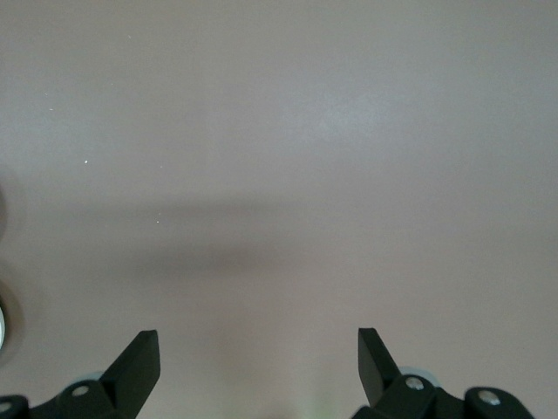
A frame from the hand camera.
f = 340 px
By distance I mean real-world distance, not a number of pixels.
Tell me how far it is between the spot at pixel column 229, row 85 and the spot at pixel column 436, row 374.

651 mm

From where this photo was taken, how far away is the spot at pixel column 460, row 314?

620 mm

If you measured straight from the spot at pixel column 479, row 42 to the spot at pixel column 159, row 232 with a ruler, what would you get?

620 mm

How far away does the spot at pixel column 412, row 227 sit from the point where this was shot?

591 mm

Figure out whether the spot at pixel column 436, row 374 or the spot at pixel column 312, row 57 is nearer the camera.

the spot at pixel column 312, row 57

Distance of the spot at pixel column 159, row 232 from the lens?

600 mm

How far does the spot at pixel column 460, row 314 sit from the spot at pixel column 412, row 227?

194 mm

